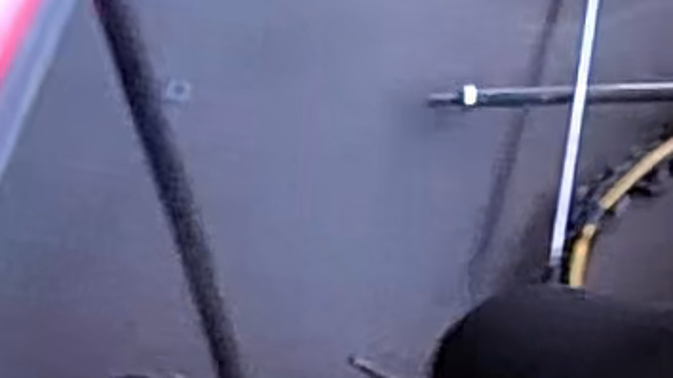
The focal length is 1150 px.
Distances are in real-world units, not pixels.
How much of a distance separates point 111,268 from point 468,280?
0.288 metres

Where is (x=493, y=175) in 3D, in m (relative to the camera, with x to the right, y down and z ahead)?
(0.129, -0.011, 0.937)

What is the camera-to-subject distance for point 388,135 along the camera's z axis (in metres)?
0.962

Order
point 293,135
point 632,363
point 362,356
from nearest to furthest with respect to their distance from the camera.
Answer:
point 632,363
point 362,356
point 293,135

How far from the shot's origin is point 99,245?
3.117 feet

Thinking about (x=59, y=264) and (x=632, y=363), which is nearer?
(x=632, y=363)

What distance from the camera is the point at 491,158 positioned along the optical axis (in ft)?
3.102

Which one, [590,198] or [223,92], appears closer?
[590,198]

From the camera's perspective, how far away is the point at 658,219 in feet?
2.942

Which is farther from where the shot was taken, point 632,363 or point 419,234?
point 419,234

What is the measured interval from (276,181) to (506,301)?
0.307 meters

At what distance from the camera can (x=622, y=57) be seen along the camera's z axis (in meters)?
0.968

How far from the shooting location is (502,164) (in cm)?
94.3

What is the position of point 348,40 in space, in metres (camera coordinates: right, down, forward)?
(0.011, -0.132, 1.032)

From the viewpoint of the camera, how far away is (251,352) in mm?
862

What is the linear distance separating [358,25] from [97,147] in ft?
0.835

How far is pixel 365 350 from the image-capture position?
87.1 cm

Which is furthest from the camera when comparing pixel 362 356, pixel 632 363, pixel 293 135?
pixel 293 135

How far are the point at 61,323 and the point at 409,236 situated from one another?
28.6 cm

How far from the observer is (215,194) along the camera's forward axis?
3.006ft

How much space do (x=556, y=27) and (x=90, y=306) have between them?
464mm

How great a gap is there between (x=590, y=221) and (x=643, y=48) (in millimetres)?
175

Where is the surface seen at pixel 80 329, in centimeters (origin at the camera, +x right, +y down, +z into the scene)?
(-20.3, 11.2, 93.2)
